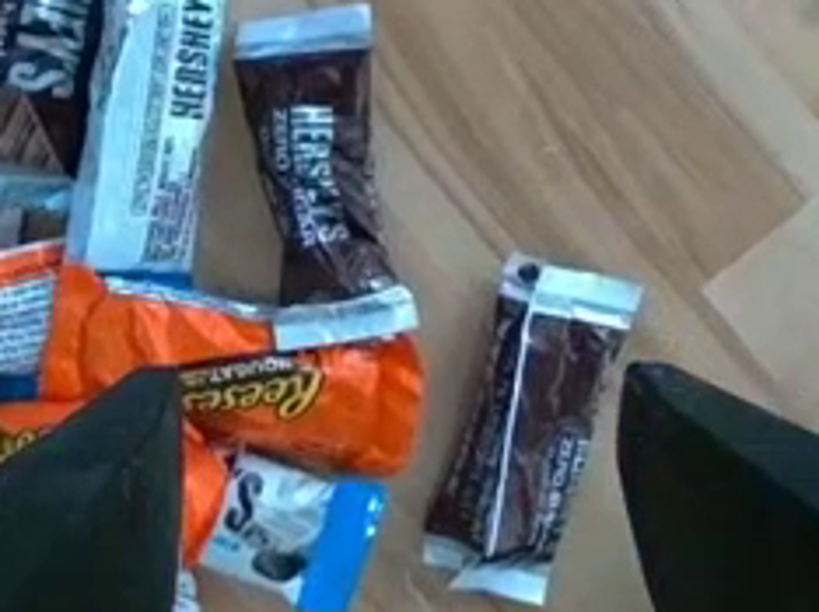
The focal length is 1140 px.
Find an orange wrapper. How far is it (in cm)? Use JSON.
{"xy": [316, 407], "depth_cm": 25.6}
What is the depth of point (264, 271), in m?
0.266
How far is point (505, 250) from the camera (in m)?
0.268
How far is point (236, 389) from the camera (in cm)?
25.1
